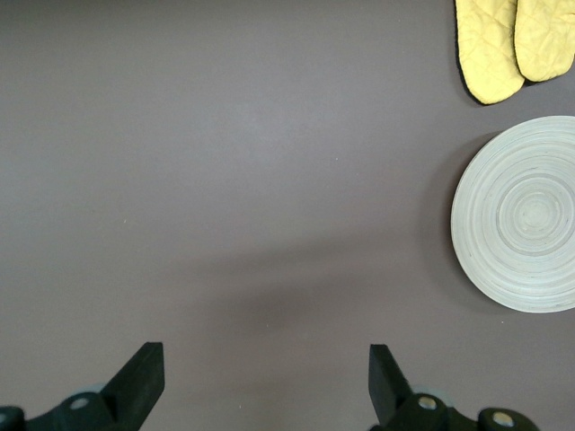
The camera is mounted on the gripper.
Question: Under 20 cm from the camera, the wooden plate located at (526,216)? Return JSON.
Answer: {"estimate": false}

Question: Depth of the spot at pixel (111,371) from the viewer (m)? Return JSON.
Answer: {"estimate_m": 0.567}

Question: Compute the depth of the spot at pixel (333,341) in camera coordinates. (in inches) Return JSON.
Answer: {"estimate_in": 22.3}

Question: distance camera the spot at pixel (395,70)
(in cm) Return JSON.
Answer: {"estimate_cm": 51.9}

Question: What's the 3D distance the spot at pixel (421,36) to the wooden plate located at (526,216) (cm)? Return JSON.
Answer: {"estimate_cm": 32.0}

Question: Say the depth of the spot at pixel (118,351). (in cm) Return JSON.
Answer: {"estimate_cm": 56.4}

